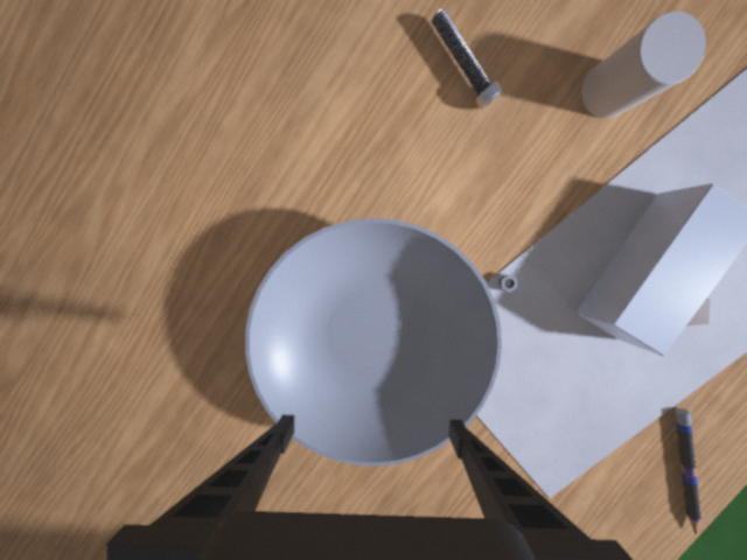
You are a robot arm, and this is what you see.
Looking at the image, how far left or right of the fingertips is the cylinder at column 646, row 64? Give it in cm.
Right by 17.5 centimetres
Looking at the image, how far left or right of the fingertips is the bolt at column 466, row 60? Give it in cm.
Right by 7.0 centimetres
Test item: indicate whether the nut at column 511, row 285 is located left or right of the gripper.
Right
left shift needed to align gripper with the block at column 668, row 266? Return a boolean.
False
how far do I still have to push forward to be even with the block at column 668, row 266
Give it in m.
0.077 metres
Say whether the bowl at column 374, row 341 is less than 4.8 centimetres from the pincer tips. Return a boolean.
False
